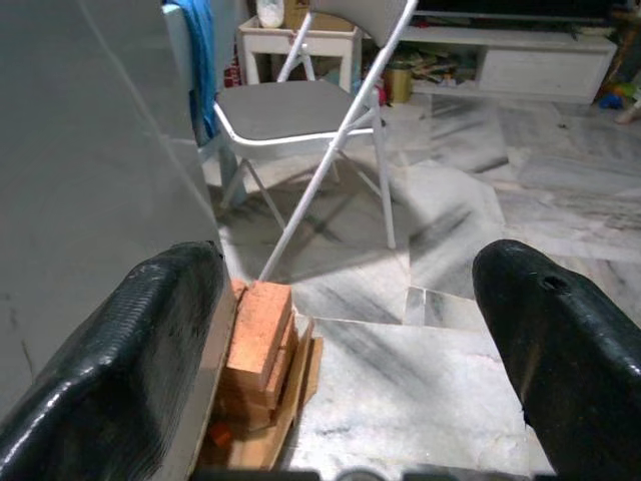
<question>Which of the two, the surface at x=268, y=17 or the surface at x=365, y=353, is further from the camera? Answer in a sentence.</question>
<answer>Looking at the surface at x=268, y=17 and the surface at x=365, y=353, the one further back is the surface at x=268, y=17.</answer>
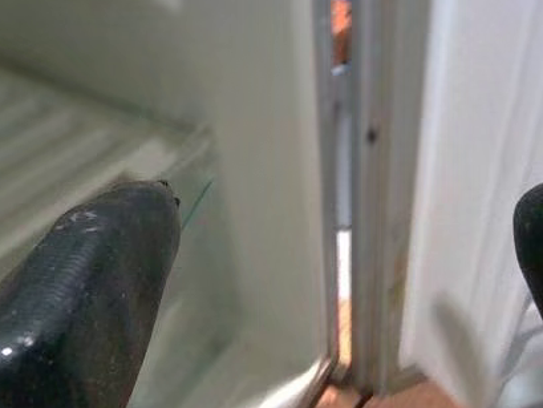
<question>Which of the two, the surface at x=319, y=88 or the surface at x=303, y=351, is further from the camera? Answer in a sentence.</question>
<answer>Looking at the surface at x=319, y=88 and the surface at x=303, y=351, the one further back is the surface at x=303, y=351.</answer>
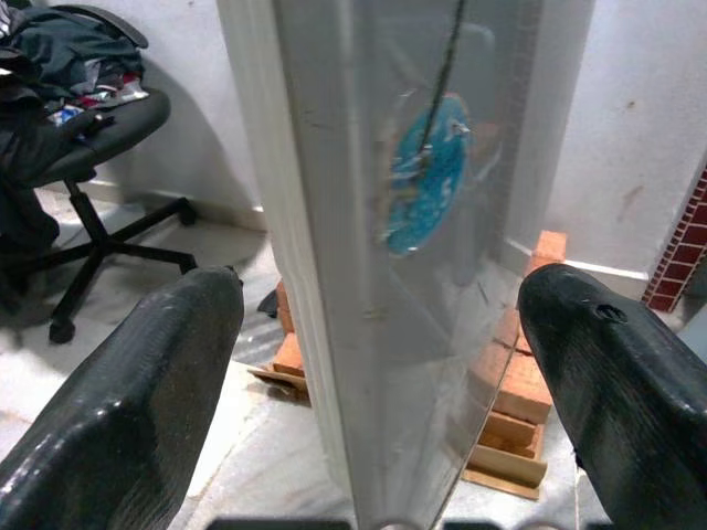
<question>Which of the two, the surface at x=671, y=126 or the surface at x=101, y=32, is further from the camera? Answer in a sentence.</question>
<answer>Looking at the surface at x=671, y=126 and the surface at x=101, y=32, the one further back is the surface at x=101, y=32.</answer>
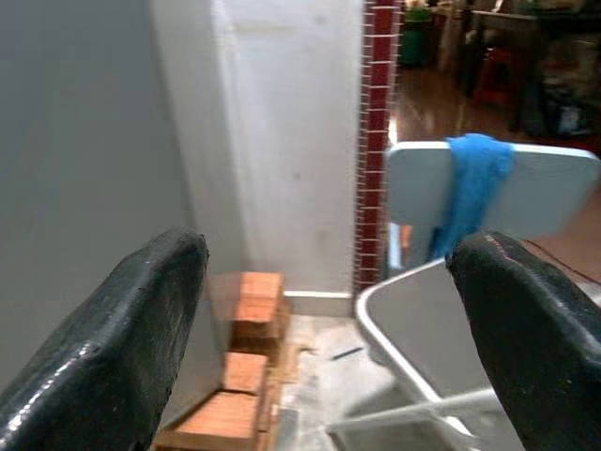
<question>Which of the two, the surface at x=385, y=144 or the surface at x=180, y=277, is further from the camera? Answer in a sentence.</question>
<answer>Looking at the surface at x=385, y=144 and the surface at x=180, y=277, the one further back is the surface at x=385, y=144.</answer>
